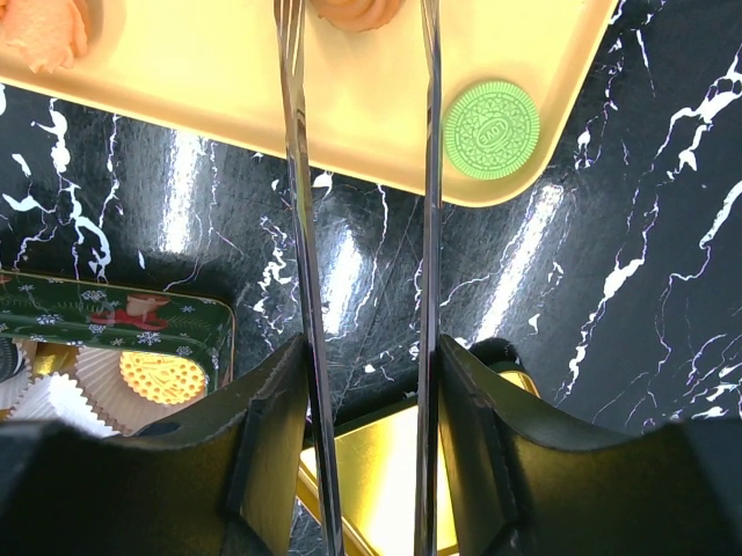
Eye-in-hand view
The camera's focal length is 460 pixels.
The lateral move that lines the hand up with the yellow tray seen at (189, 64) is 8.0 cm left.
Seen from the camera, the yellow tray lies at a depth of 20.0 cm.
